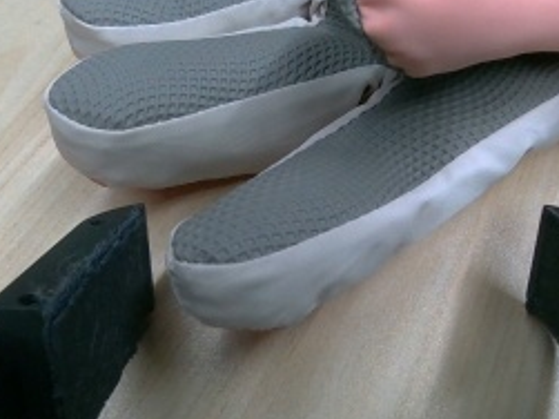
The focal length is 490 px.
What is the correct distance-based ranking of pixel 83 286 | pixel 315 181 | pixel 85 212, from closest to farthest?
pixel 83 286 → pixel 315 181 → pixel 85 212

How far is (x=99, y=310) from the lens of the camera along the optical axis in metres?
0.072

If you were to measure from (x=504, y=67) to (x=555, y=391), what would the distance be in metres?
0.066

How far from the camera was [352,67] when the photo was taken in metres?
0.097

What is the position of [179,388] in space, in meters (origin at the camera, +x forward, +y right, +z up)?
(0.096, -0.020, -0.035)

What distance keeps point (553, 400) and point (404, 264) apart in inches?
1.53

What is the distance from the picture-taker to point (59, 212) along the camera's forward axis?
4.53 inches

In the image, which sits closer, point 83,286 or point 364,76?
point 83,286

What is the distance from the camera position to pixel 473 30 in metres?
0.079

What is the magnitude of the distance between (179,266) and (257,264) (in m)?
0.013

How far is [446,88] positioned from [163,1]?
0.216 ft

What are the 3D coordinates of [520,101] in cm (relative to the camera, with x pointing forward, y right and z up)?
(9.7, 4.9, 2.2)

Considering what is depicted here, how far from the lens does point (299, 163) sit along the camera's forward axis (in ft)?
0.305

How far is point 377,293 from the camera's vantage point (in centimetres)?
10.4

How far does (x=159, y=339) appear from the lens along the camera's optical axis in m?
0.101

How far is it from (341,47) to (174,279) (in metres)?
0.057

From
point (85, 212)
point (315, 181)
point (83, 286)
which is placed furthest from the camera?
point (85, 212)

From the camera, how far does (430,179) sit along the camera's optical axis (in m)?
0.090

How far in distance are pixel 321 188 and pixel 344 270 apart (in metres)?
0.016

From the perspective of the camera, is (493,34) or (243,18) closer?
(493,34)

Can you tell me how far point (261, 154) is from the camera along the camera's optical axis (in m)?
0.104

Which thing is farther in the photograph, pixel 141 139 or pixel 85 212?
pixel 85 212

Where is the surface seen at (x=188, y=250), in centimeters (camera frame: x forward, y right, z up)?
(8.1, -1.5, -0.7)
